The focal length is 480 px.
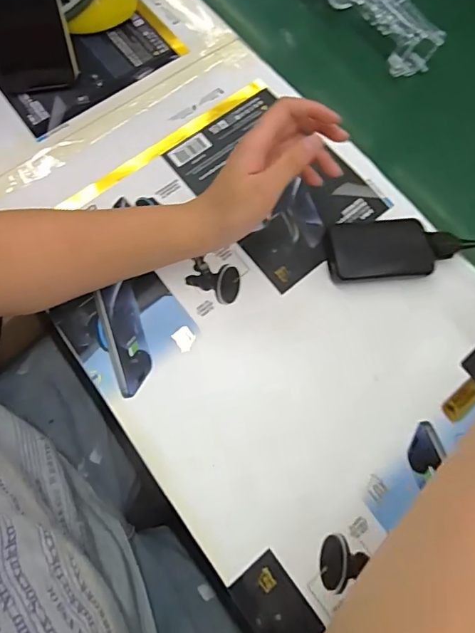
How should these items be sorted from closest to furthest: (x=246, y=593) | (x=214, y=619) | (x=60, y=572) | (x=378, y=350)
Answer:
(x=60, y=572), (x=246, y=593), (x=378, y=350), (x=214, y=619)

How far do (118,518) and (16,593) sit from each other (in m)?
0.240

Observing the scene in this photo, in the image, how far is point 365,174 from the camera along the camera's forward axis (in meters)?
0.471

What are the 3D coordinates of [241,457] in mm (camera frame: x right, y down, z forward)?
(0, 103, 404)

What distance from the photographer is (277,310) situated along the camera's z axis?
17.17 inches

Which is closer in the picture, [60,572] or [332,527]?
[60,572]

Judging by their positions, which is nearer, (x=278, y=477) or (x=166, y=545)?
(x=278, y=477)

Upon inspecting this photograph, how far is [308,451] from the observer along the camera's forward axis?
1.354ft

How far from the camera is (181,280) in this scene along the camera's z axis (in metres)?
0.430

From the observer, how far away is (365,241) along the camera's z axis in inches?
17.59

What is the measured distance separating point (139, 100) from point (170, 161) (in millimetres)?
85

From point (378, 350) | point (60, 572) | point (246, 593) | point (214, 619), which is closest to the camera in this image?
point (60, 572)

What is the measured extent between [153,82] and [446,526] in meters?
0.460

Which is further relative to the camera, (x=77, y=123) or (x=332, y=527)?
(x=77, y=123)

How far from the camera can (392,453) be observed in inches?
16.61

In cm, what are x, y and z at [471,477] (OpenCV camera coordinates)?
(14.2, 9.2, 33.4)

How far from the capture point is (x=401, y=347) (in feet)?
1.455

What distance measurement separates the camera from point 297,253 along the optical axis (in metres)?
0.448

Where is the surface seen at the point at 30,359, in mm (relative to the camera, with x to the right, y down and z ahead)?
(-247, 44, 561)

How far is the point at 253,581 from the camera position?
392 mm

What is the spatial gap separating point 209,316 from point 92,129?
0.230m

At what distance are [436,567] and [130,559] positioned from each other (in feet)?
0.978

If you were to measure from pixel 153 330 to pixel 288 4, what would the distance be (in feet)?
1.498
